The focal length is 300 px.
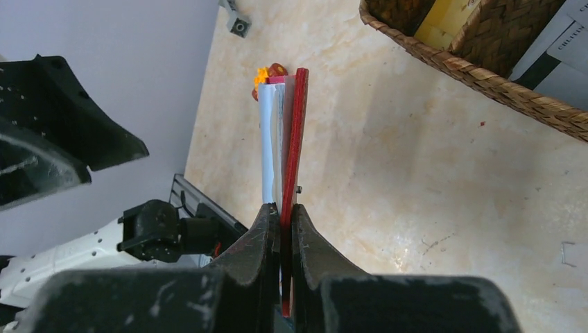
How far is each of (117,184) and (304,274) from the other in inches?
30.01

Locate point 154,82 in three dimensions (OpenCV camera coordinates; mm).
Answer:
(-329, -204, 704)

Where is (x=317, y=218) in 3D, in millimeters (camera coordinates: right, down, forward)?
(27, 59, 354)

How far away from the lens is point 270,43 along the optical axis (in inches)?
19.39

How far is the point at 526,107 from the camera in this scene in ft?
0.56

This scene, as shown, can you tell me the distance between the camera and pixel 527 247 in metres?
0.20

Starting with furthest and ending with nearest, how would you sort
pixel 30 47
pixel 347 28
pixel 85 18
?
pixel 85 18 > pixel 30 47 > pixel 347 28

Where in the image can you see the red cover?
(299, 132)

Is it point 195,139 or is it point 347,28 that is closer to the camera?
point 347,28

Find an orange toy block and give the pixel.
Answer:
[262,73]

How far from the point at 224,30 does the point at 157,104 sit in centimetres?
23.8

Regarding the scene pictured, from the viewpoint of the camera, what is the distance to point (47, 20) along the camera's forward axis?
0.57 metres

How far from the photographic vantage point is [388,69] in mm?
302

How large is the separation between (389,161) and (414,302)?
0.883ft

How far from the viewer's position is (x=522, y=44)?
0.667ft

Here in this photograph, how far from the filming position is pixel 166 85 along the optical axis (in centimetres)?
71.8

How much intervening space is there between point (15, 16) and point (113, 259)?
48.9 centimetres

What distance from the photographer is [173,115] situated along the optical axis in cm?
74.4

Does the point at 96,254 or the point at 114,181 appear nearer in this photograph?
the point at 96,254
